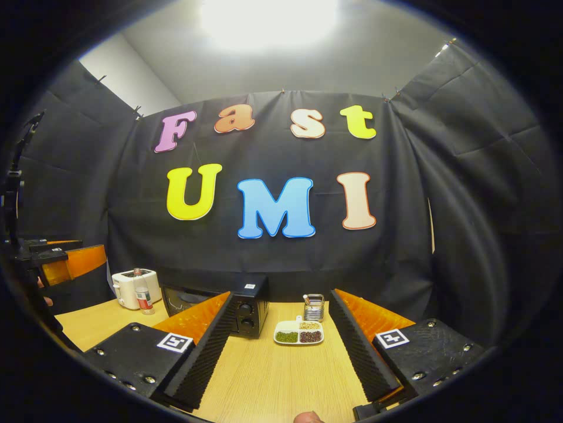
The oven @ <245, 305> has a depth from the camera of 459mm.
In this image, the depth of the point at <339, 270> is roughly 741mm.
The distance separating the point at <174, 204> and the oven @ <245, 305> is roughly 687mm.
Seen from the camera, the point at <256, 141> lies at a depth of 876mm.
